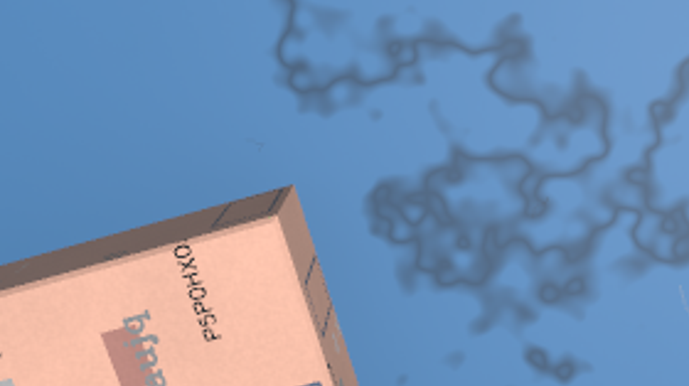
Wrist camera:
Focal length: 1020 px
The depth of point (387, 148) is 7 in.
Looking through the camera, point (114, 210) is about 7 in away.
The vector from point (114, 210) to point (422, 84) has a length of 2 in.
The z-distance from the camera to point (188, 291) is 6 in.
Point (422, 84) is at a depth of 7 in.
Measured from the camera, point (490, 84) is 7 in away.
